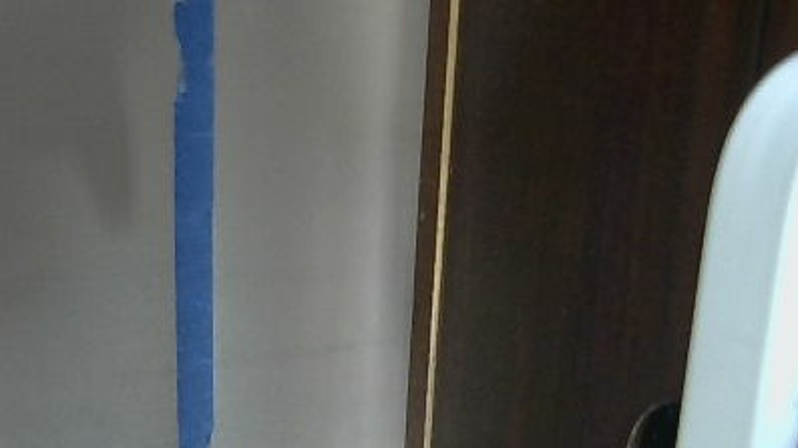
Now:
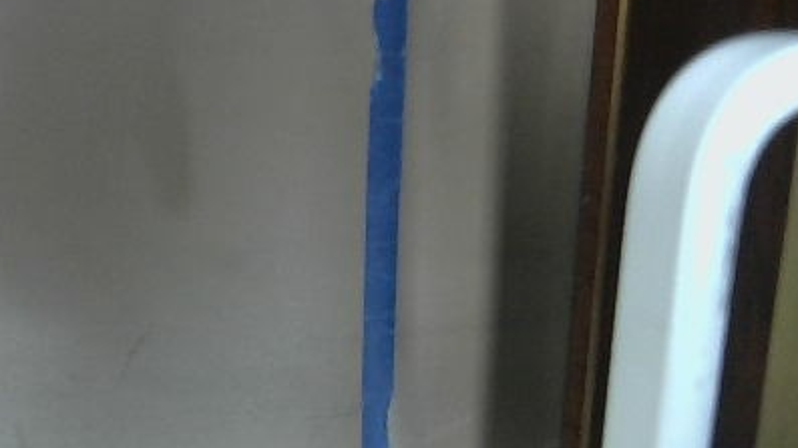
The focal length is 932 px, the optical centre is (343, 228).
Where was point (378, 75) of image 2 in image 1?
[183, 86]
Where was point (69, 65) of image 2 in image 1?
out of view
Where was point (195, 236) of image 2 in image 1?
out of view
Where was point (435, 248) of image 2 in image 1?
[255, 272]
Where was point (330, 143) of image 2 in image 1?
[130, 161]
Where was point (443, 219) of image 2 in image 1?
[263, 241]
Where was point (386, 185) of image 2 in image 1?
[197, 206]
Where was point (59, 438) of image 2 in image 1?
out of view
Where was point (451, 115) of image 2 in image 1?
[268, 129]
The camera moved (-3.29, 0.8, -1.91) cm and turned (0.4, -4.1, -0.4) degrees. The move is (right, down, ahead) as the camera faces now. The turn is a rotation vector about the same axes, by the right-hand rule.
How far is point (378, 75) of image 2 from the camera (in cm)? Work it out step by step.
Same point in image 1: (183, 86)
Lens distortion: small
With the camera's turn undone = (183, 86) rotated by (-0.4, 4.1, 0.4) degrees = (252, 93)
Shift in x = 252 - 378 = -126 px
Pixels from centre = 252 - 343 = -91 px
Depth = (focal length * move right - pixels from centre * move ahead) / shift = (932 * (-3.29) - (-91) * (-1.91)) / (-126) = (-3066.28 - 173.81) / (-126) = -3240.09 / (-126) = 25.7 cm
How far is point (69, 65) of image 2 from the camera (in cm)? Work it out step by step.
Same point in image 1: out of view, so can't triangulate
Depth ~ 23.1 cm
